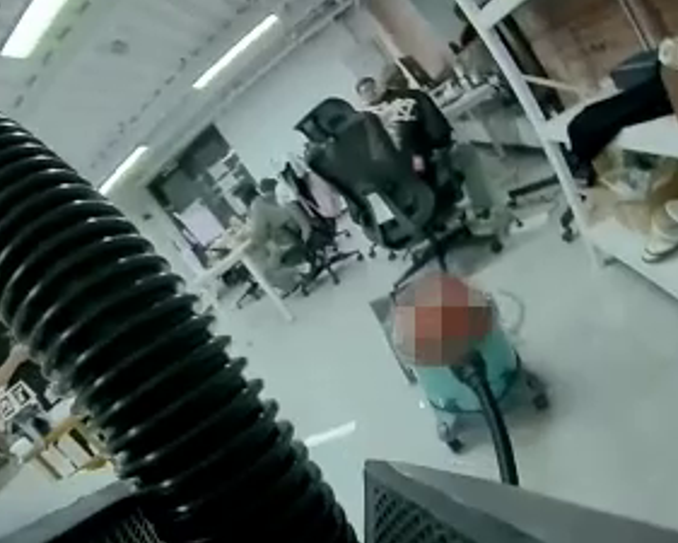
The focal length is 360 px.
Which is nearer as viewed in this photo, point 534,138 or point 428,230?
point 428,230

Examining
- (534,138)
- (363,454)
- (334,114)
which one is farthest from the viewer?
(534,138)

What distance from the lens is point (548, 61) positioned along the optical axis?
1990 mm

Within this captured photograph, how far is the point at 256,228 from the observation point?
3.116 m

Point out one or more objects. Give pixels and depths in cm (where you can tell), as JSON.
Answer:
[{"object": "hose", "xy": [114, 339]}, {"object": "vacuum cleaner", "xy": [464, 363], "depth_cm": 99.2}]

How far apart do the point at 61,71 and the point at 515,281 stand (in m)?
3.309

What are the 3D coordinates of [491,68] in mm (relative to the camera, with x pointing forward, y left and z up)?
(2439, -1127, 1432)

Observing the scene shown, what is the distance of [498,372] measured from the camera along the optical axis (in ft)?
3.472

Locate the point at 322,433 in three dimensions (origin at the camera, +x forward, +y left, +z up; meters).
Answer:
(1.548, 0.058, -0.717)

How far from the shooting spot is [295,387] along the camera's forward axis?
204.7 cm

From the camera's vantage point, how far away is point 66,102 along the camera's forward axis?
2.733m

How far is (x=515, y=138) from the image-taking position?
324.8cm

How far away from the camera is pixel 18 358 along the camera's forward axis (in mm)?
1483

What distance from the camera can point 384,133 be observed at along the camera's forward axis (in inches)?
68.62

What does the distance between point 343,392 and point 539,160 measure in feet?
8.154

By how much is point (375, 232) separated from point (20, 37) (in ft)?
7.494

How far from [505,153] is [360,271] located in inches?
76.70

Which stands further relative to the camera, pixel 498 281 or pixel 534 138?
pixel 534 138
